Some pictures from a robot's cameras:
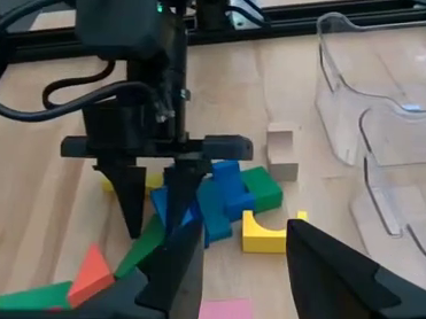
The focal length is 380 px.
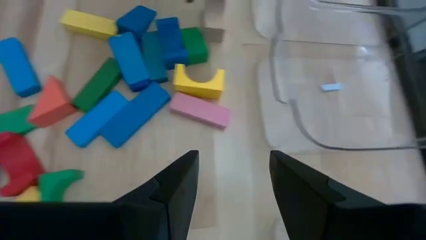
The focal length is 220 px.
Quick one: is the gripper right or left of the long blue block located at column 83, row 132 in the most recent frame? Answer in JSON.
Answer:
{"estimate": "right"}
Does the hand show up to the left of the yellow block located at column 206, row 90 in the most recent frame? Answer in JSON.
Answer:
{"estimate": false}
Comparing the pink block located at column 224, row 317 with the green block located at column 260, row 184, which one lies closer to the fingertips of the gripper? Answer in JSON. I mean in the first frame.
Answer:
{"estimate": "pink block"}
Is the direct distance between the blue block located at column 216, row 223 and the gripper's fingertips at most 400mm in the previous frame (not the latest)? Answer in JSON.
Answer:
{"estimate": true}
